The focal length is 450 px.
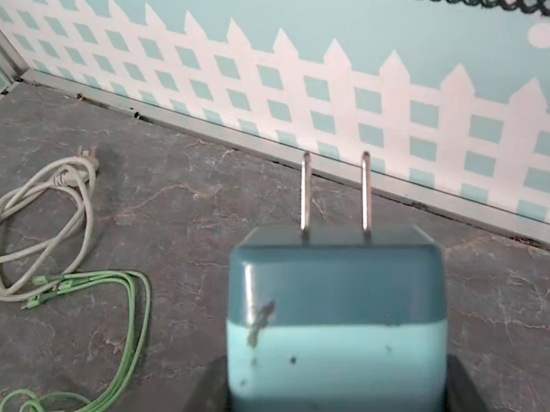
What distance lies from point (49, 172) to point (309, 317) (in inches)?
24.42

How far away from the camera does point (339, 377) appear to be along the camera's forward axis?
8.4cm

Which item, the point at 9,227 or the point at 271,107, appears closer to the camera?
the point at 271,107

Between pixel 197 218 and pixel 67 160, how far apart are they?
0.182m

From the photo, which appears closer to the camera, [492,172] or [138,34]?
[492,172]

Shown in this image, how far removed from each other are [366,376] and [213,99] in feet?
1.787

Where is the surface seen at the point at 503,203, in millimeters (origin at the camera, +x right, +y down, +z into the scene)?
(249, -2, 456)

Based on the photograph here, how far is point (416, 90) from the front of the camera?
399 millimetres

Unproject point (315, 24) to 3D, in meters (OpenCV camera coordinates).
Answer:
(0.039, -0.162, 0.402)

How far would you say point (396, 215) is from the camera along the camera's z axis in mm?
466

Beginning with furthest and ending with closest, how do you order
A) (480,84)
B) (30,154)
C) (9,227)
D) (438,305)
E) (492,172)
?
(30,154)
(9,227)
(492,172)
(480,84)
(438,305)

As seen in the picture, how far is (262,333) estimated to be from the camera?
0.085 m

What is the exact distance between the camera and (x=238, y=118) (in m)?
0.597

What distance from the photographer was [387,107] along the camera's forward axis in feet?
1.433

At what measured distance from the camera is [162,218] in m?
0.545

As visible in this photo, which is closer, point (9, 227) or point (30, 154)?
point (9, 227)

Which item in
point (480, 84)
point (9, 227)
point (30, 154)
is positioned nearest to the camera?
point (480, 84)

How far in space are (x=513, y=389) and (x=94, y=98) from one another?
665 mm

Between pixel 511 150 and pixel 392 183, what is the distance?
146 millimetres

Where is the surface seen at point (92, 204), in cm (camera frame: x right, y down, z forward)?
(-21.6, -0.7, 58.4)

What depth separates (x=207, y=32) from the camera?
494 mm

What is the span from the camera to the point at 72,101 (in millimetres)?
702

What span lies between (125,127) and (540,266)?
539 millimetres
